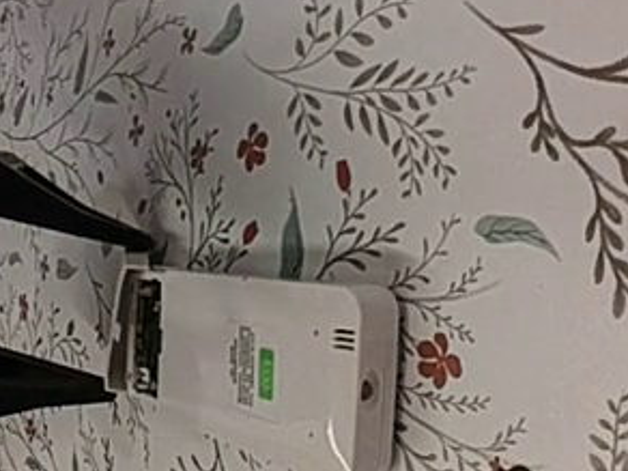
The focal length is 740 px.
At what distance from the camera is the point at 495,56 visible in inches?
6.85

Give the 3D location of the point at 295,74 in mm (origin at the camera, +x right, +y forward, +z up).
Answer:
(-6, 234, 52)

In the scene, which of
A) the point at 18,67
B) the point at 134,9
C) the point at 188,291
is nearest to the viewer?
the point at 188,291

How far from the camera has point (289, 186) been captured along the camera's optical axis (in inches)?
9.25

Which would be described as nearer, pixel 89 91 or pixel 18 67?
pixel 89 91

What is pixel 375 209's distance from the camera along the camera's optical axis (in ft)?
0.67

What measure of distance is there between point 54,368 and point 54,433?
0.342 feet

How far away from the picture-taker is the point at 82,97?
1.230 feet

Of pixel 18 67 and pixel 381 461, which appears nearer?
pixel 381 461

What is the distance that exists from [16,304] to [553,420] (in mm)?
377

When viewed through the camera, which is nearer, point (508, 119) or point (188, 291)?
point (508, 119)

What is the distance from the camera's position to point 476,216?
178 millimetres

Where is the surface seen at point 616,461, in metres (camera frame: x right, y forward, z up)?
(0.065, 0.145, -0.049)

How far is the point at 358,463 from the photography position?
184mm

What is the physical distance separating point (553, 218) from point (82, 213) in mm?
184

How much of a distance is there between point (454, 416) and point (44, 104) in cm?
34.0

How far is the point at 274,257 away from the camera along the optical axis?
0.24 meters

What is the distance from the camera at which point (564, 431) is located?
15.6cm

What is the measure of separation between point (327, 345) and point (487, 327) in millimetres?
42

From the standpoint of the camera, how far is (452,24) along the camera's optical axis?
18.4cm

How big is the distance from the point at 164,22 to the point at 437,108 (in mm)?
163

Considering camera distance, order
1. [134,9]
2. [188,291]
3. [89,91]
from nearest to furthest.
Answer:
[188,291], [134,9], [89,91]

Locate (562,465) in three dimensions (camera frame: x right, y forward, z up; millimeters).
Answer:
(56, 156, -53)
